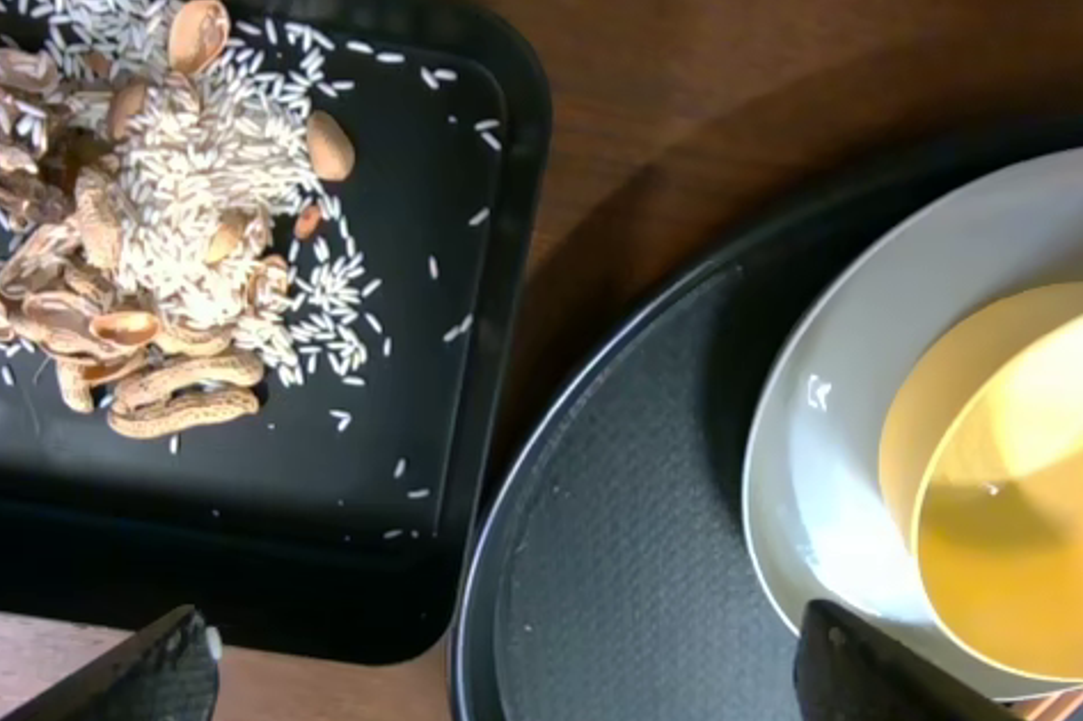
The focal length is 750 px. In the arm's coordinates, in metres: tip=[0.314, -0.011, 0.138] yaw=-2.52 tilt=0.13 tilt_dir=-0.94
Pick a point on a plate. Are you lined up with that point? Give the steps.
Plate: at (809, 426)
Spot straight below the gripper: (509, 362)
Error right in the image ~ 0.098 m
Error up in the image ~ -0.027 m
Image right, in the arm's axes = (cos(yaw), sin(yaw)) = (cos(-2.52), sin(-2.52)) = (-0.813, -0.582)
Image up, in the arm's axes = (-sin(yaw), cos(yaw)) = (0.582, -0.813)
Move = error right * image right + error up * image up = 0.098 * (-0.813, -0.582) + (-0.027) * (0.582, -0.813) = (-0.095, -0.035) m
Target = tip + move = (0.314, -0.011) + (-0.095, -0.035) = (0.219, -0.046) m
Distance to move = sqrt((-0.095)**2 + (-0.035)**2) = 0.101 m
Lined up (within 0.02 m)? 0.101 >= 0.02, so no
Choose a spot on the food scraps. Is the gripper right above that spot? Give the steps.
Food scraps: at (122, 223)
Spot straight below the gripper: (509, 362)
Error right in the image ~ -0.107 m
Error up in the image ~ 0.037 m
Image right, in the arm's axes = (cos(yaw), sin(yaw)) = (cos(-2.52), sin(-2.52)) = (-0.813, -0.582)
Image up, in the arm's axes = (-sin(yaw), cos(yaw)) = (0.582, -0.813)
Move = error right * image right + error up * image up = -0.107 * (-0.813, -0.582) + 0.037 * (0.582, -0.813) = (0.109, 0.032) m
Target = tip + move = (0.314, -0.011) + (0.109, 0.032) = (0.423, 0.021) m
Distance to move = sqrt(0.109**2 + 0.032**2) = 0.114 m
Lined up (within 0.02 m)? 0.114 >= 0.02, so no
